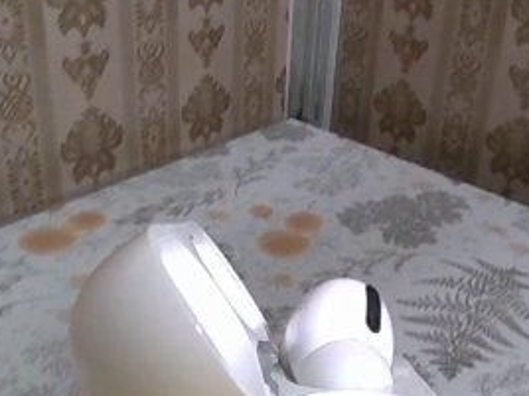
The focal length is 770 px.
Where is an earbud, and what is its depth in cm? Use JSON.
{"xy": [340, 335], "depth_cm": 9.6}
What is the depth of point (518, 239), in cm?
65.9
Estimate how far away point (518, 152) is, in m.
0.774
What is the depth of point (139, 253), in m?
0.068
